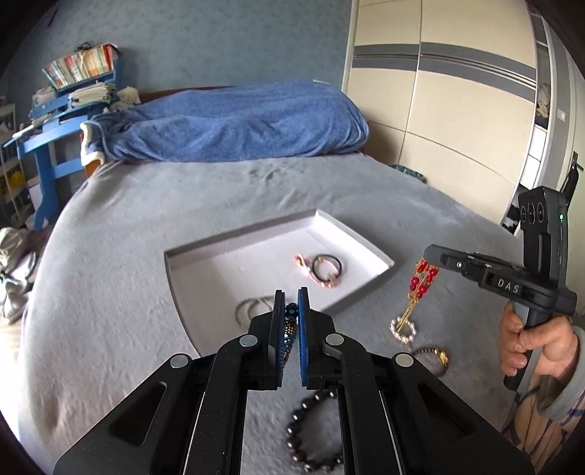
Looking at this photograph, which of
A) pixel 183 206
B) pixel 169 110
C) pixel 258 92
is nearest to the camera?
pixel 183 206

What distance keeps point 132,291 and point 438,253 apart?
1.254 ft

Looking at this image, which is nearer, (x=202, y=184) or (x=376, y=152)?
(x=202, y=184)

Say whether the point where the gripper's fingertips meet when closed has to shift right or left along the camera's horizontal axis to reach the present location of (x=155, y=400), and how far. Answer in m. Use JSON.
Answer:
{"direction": "left", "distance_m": 0.043}

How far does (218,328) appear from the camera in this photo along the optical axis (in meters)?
0.239

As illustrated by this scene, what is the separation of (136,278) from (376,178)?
2.715ft

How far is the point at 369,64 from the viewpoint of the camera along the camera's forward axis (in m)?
1.416

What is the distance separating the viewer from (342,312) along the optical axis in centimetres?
27.8

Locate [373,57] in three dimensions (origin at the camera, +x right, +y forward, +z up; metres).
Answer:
(0.692, 1.351, 1.571)

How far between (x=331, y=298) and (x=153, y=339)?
23.6cm

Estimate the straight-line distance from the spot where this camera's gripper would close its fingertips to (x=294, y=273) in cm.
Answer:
20.2

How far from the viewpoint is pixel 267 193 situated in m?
0.571

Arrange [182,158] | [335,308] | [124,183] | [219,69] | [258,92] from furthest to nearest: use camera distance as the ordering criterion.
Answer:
[219,69], [258,92], [182,158], [124,183], [335,308]

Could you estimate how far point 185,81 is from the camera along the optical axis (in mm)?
1182

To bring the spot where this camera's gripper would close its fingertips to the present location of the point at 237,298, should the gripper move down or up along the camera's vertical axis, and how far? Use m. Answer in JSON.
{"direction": "down", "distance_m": 0.040}

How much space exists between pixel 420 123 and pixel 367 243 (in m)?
1.414

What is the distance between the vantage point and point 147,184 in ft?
1.874

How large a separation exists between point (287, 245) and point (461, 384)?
13.62 inches

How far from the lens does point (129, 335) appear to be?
202 mm

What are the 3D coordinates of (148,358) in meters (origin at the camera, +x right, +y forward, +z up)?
(-0.160, 0.187, -0.129)

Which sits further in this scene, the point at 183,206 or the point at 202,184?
the point at 202,184

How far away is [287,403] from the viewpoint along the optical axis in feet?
0.577

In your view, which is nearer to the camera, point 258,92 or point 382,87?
point 258,92

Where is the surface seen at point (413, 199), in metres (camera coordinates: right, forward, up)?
(0.400, 0.664, 0.141)

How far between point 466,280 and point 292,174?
1.946 feet

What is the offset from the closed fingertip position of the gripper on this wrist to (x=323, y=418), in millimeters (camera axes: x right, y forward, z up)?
(29, 34, -133)

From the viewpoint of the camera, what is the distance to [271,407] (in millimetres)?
171
